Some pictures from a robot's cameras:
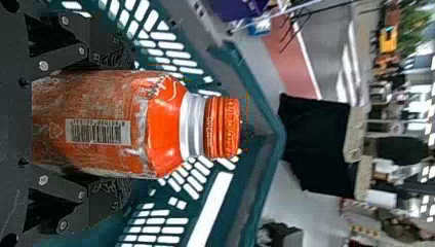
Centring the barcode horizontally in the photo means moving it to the right.
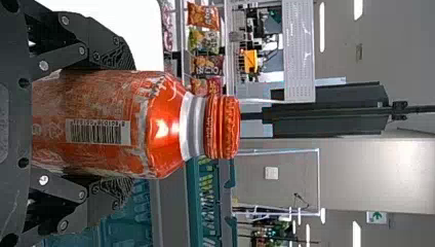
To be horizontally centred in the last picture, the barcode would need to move right.
